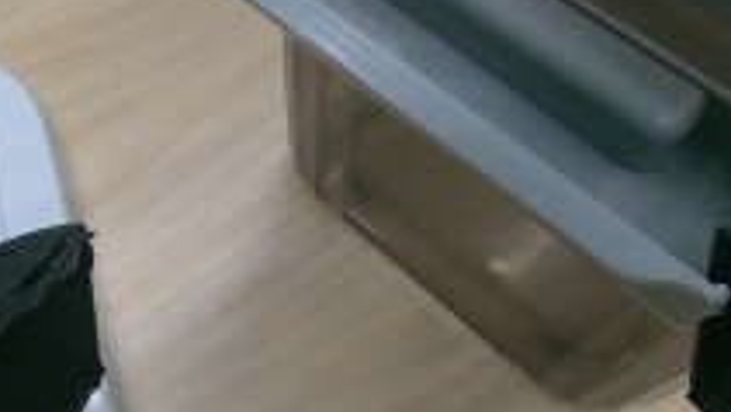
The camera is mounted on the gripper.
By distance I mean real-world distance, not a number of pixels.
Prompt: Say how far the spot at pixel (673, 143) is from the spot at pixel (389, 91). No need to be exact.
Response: Roughly 4cm.

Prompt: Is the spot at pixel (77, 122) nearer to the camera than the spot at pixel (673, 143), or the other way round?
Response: The spot at pixel (673, 143).

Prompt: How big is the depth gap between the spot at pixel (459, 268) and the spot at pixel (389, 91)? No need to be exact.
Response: Roughly 10cm.

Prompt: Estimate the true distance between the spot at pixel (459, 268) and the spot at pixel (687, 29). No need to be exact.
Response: Roughly 10cm.

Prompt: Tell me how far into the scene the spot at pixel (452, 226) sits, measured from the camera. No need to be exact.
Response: Roughly 18cm.

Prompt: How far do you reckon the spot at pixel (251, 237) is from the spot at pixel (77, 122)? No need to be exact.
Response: Roughly 7cm.

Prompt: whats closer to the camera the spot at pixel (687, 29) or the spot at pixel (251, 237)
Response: The spot at pixel (687, 29).

